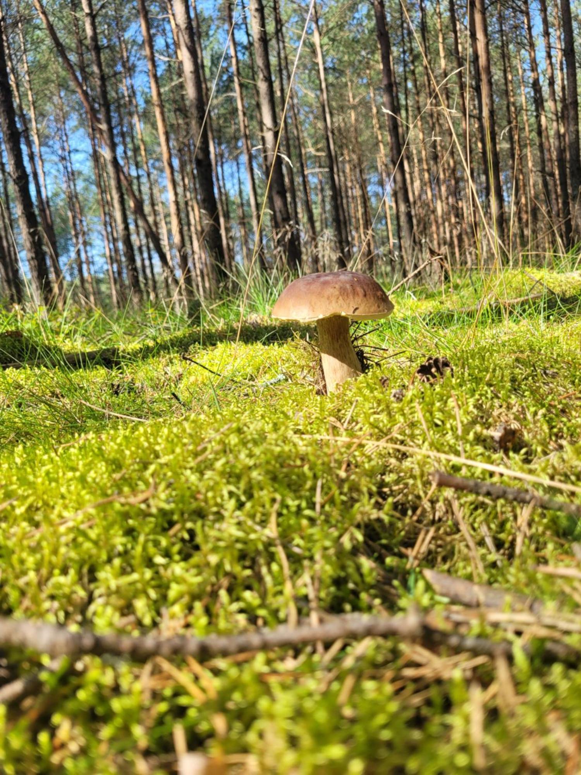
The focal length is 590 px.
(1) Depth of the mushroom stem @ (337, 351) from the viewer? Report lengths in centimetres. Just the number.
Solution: 53.2
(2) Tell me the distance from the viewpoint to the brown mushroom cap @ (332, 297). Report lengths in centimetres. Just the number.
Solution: 49.8
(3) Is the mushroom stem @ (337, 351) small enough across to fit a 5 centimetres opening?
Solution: yes
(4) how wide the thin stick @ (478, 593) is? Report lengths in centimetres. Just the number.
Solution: 1.1
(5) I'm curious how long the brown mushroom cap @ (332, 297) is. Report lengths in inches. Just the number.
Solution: 3.6
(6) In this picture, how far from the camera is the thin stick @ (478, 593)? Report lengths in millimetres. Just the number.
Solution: 272
